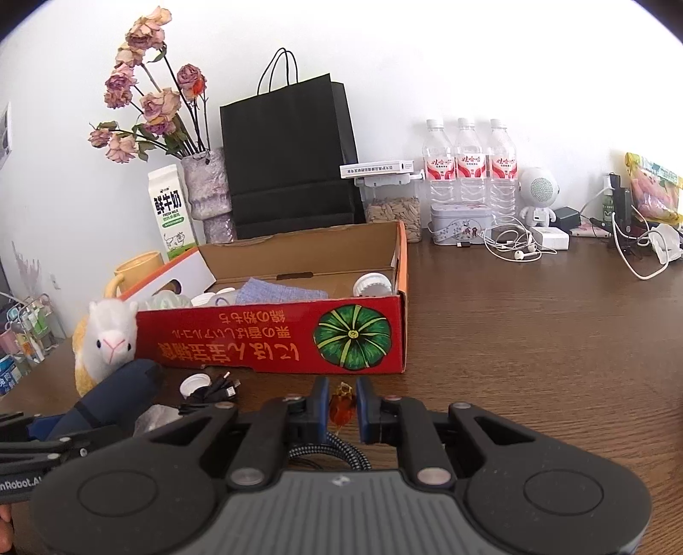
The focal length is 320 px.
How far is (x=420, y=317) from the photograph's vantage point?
325 mm

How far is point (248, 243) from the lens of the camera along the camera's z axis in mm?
460

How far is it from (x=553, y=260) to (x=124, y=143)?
82.6 cm

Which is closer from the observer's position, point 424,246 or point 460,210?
point 460,210

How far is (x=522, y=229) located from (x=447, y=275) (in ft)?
0.656

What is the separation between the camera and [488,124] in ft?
1.643

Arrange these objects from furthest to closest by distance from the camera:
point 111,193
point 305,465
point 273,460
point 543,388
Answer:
point 111,193
point 543,388
point 305,465
point 273,460

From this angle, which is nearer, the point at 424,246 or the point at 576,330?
the point at 576,330

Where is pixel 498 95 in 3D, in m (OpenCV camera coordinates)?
(0.309, -0.422, 0.470)

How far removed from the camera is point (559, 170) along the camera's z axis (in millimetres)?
503

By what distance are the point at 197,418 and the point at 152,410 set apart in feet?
0.644

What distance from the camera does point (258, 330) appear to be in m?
0.248

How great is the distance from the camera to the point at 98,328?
0.640ft

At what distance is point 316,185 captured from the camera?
1.805 feet

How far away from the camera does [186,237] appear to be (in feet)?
2.054

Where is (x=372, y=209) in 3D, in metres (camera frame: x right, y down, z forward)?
(0.053, -0.174, 0.541)

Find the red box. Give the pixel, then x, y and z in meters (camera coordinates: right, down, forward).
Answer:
(273,337), at (-0.055, 0.023, 0.249)

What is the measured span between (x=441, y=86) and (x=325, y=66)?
0.243 meters

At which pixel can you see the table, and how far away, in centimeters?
(533, 341), 25.4 centimeters

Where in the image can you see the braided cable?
(328, 452)
